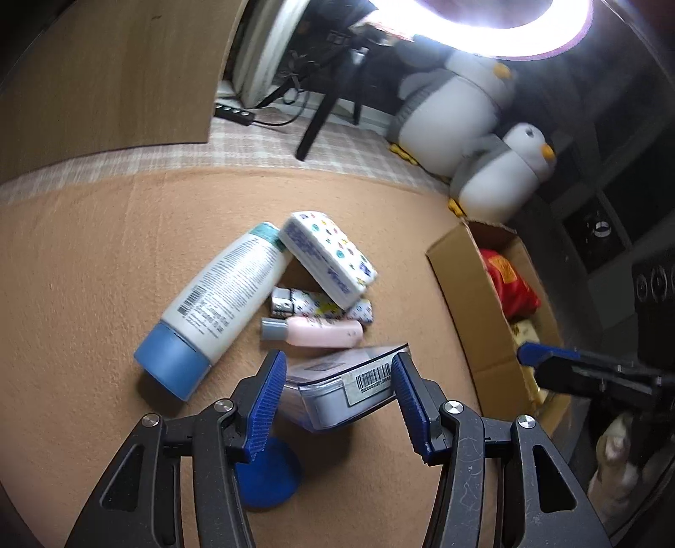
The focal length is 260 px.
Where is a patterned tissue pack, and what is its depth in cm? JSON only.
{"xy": [329, 257], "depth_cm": 17.2}
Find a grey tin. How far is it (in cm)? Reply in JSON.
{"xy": [346, 388], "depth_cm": 10.8}
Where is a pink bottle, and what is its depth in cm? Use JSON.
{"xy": [317, 331], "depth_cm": 17.2}
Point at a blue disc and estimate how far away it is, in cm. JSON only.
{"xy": [266, 476], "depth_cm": 12.0}
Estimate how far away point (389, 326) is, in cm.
22.3
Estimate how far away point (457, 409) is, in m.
0.073
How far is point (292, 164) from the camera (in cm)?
26.7
